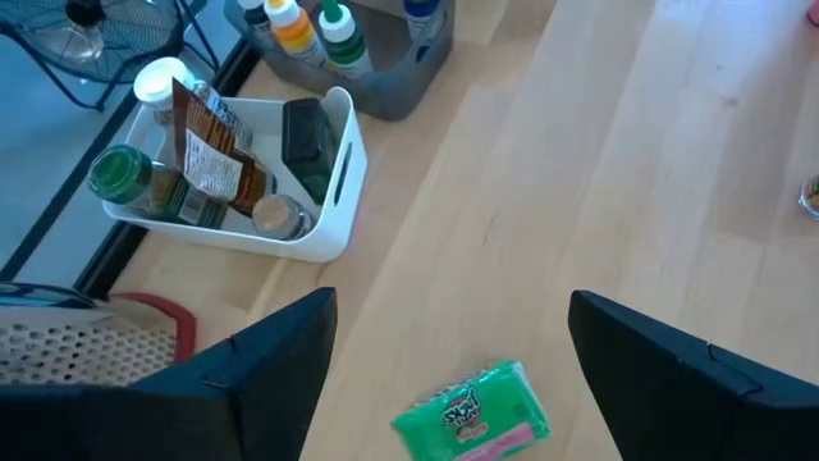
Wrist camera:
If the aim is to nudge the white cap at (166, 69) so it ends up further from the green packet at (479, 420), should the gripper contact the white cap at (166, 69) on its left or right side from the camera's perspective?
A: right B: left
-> A
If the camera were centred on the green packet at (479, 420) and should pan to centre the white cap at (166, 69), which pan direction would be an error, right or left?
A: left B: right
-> B
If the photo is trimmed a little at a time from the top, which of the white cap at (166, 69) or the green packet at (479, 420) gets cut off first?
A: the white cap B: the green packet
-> A
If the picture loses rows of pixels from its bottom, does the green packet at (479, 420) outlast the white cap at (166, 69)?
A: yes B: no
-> B
